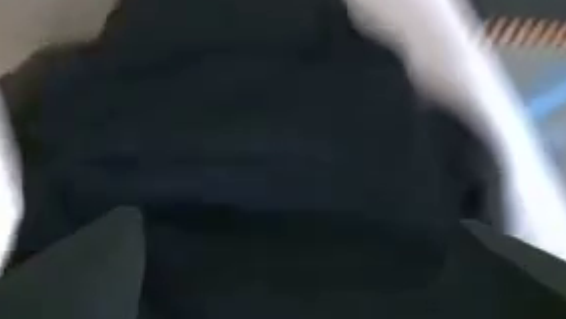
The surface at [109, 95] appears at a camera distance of 28.1 cm.
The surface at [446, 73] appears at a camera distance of 43.0 cm.
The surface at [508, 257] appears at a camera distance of 9.0 cm.
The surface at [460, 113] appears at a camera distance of 41.1 cm.
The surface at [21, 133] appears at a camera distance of 27.5 cm.
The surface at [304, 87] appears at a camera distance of 30.6 cm.
